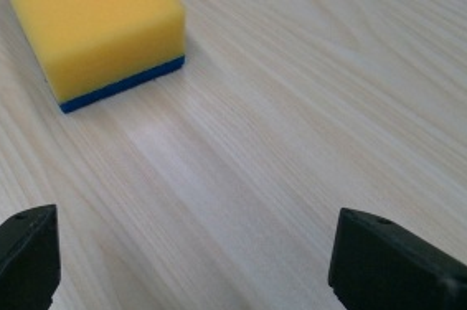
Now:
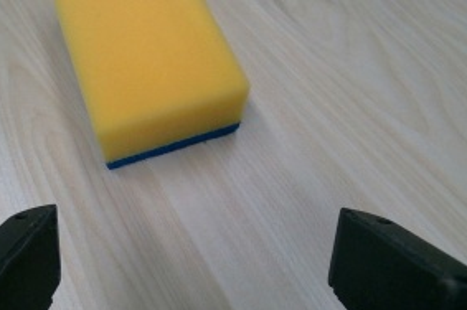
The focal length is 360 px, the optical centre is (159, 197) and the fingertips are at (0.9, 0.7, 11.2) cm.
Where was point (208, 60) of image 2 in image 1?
out of view
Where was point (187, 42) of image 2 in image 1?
out of view
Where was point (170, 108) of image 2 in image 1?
[113, 35]
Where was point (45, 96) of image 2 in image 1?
out of view
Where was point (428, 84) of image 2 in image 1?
[353, 10]
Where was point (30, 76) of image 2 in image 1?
out of view
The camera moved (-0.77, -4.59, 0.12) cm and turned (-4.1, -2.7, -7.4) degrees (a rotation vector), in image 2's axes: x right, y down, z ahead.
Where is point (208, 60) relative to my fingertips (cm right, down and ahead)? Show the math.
Same point in image 1: out of view, so can't triangulate
Estimated depth ≈ 15.7 cm
Right of the camera = (x - centre x) × depth / focal length = (208 - 159) × 15.7 / 360 = 2.1 cm
Down from the camera = (y - centre y) × depth / focal length = (60 - 197) × 15.7 / 360 = -6.0 cm
From the fingertips = (right, down, depth) - fingertips = (2.1, -6.0, 15.7) - (0.9, 0.7, 11.2) = (1.2, -6.7, 4.5) cm
Would closing now pinch that exact spot? no
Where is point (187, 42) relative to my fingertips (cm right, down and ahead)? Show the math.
Same point in image 1: out of view, so can't triangulate
Estimated depth ≈ 16.1 cm
Right of the camera = (x - centre x) × depth / focal length = (187 - 159) × 16.1 / 360 = 1.3 cm
Down from the camera = (y - centre y) × depth / focal length = (42 - 197) × 16.1 / 360 = -6.9 cm
From the fingertips = (right, down, depth) - fingertips = (1.3, -6.9, 16.1) - (0.9, 0.7, 11.2) = (0.4, -7.6, 4.9) cm
Would closing now pinch that exact spot? no
